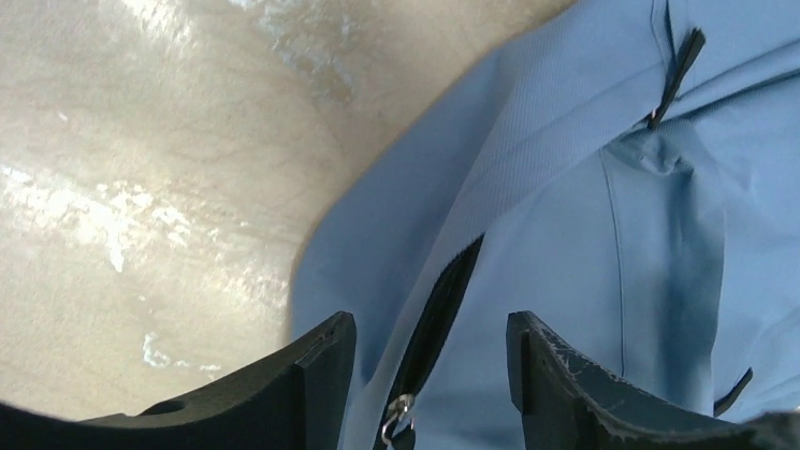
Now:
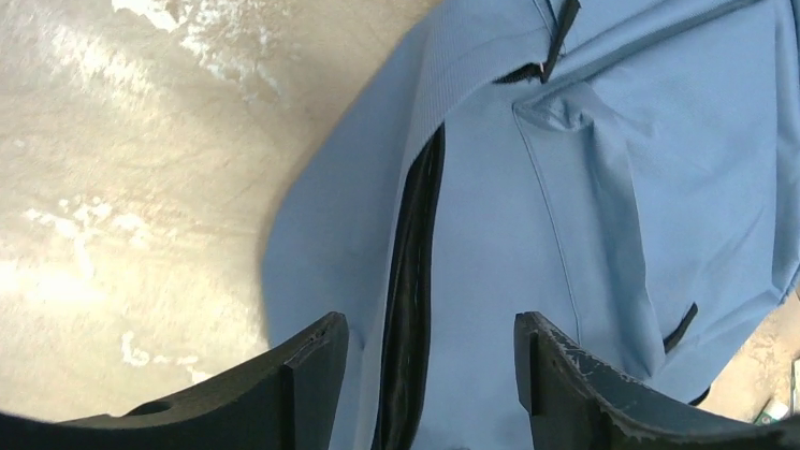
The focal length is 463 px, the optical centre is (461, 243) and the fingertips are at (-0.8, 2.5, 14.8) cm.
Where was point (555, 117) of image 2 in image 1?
[648, 156]
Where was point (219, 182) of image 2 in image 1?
[272, 182]
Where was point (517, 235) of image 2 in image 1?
[579, 278]
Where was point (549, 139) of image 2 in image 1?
[633, 176]
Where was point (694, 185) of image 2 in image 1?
[775, 243]
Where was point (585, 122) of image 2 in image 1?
[682, 168]
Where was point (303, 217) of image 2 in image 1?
[349, 231]
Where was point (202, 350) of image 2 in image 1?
[226, 358]
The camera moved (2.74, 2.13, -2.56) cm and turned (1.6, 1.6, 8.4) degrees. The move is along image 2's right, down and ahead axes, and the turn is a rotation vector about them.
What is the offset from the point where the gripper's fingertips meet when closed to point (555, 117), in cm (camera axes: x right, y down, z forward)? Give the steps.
Same point in image 1: (648, 156)
Lens distortion: small
With the camera's turn undone = (648, 156) rotated by (-1.6, -1.6, -8.4) degrees = (619, 145)
Parallax in x = 619 - 555 = 64 px
Pixels from centre = 619 - 461 = 158 px
Depth = (focal length * move right - pixels from centre * move ahead) / parallax = (463 * 2.74 - 158 * (-2.56)) / 64 = (1268.62 - (-404.48)) / 64 = 1673.1 / 64 = 26.1 cm
Right of the camera = (x - centre x) * depth / focal length = (555 - 461) * 26.1 / 463 = 5.3 cm
Down from the camera = (y - centre y) * depth / focal length = (117 - 243) * 26.1 / 463 = -7.1 cm
From the fingertips = (right, down, depth) - fingertips = (5.3, -7.1, 26.1) - (-0.8, 2.5, 14.8) = (6.1, -9.6, 11.3) cm
Between the fingers? no
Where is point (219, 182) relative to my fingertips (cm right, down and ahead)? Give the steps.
Same point in image 1: (272, 182)
Lens distortion: small
With the camera's turn undone = (272, 182) rotated by (-1.6, -1.6, -8.4) degrees = (251, 224)
Parallax in y = 224 - 182 = 42 px
Pixels from centre = 224 - 243 = -19 px
Depth = (focal length * move down - pixels from centre * move ahead) / parallax = (463 * 2.13 - (-19) * (-2.56)) / 42 = (986.19 - 48.64) / 42 = 937.55 / 42 = 22.3 cm
Right of the camera = (x - centre x) * depth / focal length = (219 - 461) * 22.3 / 463 = -11.7 cm
Down from the camera = (y - centre y) * depth / focal length = (182 - 243) * 22.3 / 463 = -2.9 cm
From the fingertips = (right, down, depth) - fingertips = (-11.7, -2.9, 22.3) - (-0.8, 2.5, 14.8) = (-10.9, -5.4, 7.5) cm
Between the fingers? no
